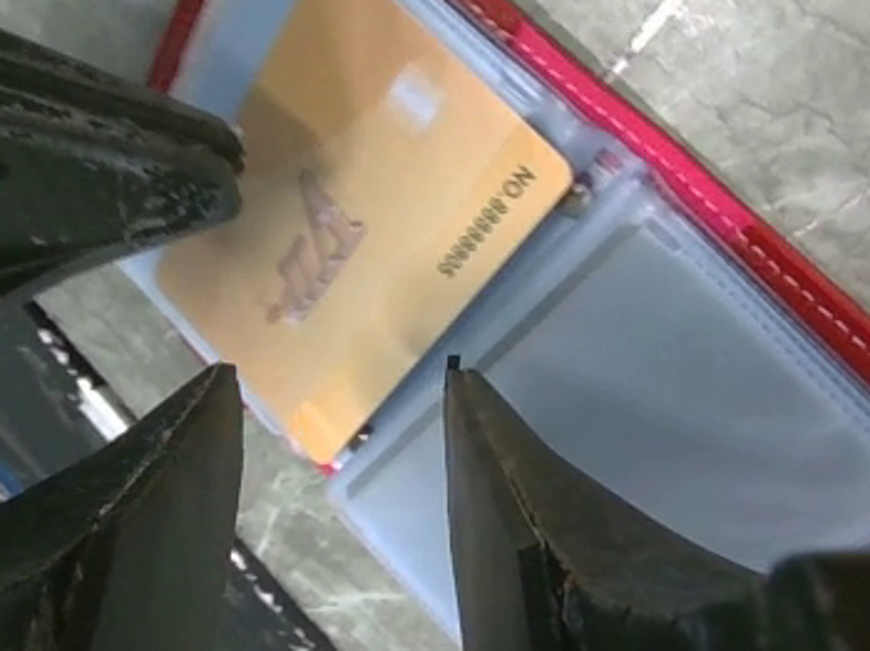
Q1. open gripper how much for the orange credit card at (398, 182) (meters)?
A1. Maybe 0.052 m.

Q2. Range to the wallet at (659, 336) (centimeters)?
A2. The depth is 15.3 cm.

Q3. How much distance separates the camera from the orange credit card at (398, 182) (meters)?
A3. I'd estimate 0.161 m.

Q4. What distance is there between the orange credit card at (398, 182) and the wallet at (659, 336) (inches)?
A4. Looks like 1.9 in.

